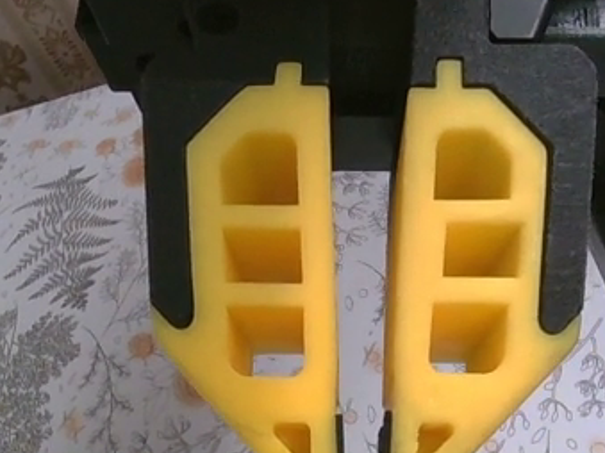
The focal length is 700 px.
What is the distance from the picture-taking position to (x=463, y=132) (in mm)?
97

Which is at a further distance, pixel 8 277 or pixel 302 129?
pixel 8 277

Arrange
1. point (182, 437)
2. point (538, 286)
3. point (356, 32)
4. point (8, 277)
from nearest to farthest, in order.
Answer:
point (538, 286) → point (356, 32) → point (182, 437) → point (8, 277)

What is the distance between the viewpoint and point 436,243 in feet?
0.311

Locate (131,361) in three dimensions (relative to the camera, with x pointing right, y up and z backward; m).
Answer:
(-0.115, -0.091, -0.467)

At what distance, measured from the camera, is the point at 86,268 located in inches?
21.02

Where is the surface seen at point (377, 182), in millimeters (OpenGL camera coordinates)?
(55, 31, -506)

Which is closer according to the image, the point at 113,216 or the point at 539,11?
the point at 539,11

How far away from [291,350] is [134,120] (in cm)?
55.7

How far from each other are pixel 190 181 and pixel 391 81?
49 mm

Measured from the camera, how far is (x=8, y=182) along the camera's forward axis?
630mm

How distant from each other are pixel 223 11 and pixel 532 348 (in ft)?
0.218

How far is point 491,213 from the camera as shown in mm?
95

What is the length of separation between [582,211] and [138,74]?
0.082 meters

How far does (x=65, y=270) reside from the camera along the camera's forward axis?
0.539 m

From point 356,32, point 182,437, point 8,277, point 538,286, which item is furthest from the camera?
point 8,277

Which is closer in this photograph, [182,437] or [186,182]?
[186,182]

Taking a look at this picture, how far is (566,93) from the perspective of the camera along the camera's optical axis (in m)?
0.096

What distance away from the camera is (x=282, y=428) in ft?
0.316

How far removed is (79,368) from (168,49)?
39.6 centimetres

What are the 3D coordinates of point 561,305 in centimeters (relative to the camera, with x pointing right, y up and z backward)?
(3.6, -1.1, -9.4)

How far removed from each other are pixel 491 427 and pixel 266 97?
5.6 centimetres

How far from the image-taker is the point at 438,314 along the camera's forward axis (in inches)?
3.85
